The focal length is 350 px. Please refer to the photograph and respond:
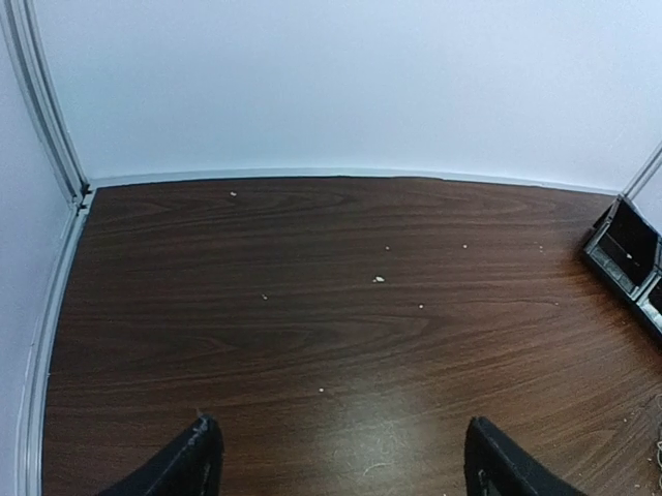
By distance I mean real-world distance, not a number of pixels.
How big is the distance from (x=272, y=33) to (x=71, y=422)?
0.451m

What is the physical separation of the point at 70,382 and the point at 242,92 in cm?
37.7

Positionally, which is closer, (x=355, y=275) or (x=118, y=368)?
(x=118, y=368)

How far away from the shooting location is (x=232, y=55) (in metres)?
0.343

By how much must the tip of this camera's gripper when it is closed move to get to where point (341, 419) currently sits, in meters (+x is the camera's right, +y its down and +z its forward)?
(0.001, 0.090, 0.195)

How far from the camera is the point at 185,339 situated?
30.7cm

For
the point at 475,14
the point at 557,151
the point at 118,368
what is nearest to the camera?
the point at 118,368

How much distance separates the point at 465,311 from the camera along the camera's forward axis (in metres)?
0.380

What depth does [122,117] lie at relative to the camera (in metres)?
0.364

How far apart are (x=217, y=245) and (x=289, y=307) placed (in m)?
0.113

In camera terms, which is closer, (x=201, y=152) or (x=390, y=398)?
(x=390, y=398)

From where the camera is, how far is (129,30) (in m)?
0.281

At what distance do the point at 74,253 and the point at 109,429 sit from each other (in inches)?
8.56

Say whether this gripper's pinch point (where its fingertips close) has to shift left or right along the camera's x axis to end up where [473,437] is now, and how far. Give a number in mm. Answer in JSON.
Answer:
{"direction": "right", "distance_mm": 37}

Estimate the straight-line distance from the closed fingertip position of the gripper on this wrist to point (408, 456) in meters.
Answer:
0.228

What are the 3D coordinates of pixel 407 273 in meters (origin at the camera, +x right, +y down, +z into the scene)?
(0.078, 0.017, 0.398)

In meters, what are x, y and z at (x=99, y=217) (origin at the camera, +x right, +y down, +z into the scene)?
(-0.307, -0.052, 0.372)

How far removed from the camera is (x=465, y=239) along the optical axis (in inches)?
17.76

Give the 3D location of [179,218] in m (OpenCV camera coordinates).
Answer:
(-0.195, -0.048, 0.392)

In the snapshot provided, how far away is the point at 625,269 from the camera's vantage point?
0.482 metres

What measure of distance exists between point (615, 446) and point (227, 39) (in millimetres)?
667

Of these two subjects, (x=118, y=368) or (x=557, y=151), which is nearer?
(x=118, y=368)

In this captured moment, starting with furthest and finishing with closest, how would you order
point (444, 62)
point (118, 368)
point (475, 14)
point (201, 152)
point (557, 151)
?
point (557, 151), point (201, 152), point (444, 62), point (475, 14), point (118, 368)

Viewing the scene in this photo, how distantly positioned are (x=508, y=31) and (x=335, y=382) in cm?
48.0

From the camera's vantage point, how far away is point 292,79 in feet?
1.263

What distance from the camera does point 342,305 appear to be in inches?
14.18

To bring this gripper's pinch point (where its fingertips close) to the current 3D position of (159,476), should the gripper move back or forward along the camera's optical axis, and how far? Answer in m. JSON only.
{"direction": "back", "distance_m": 0.035}
